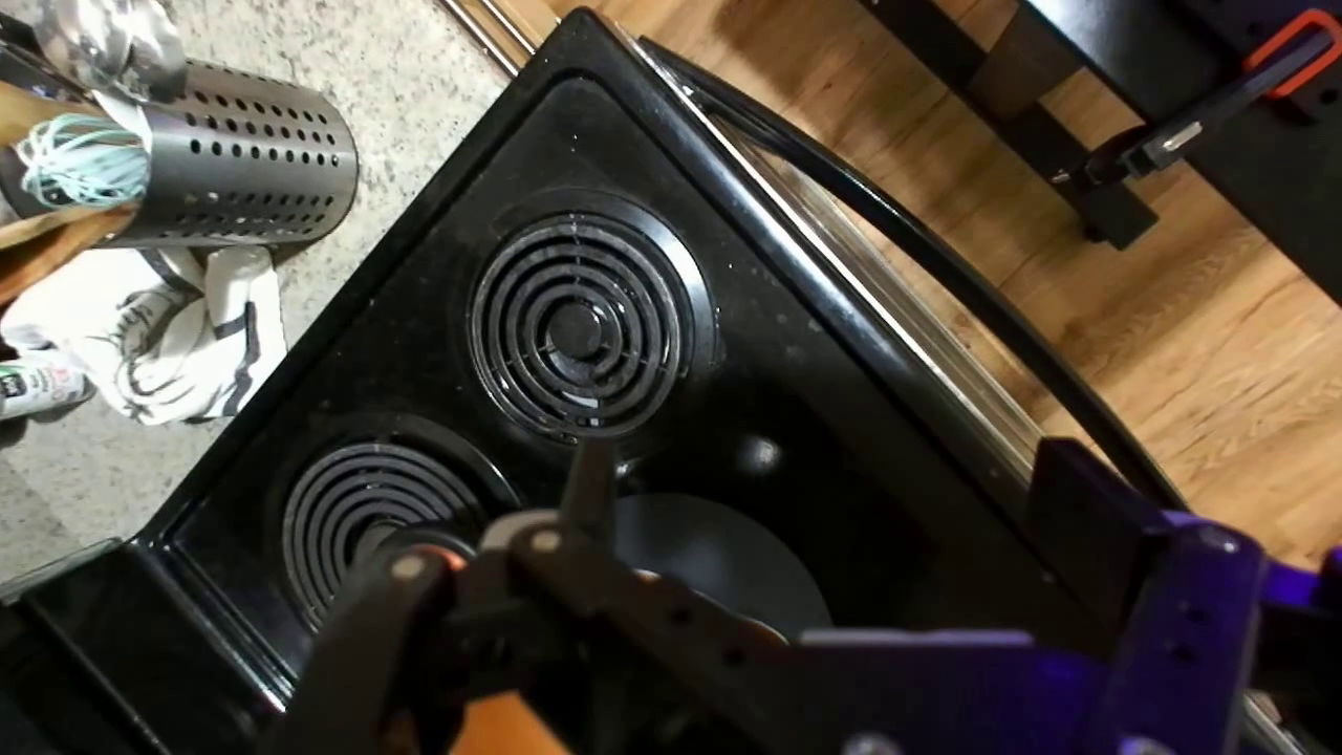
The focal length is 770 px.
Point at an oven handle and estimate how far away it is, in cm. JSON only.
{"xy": [724, 101], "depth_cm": 51.6}
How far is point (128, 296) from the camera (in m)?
0.62
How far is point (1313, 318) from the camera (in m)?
1.20
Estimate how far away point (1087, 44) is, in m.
0.43
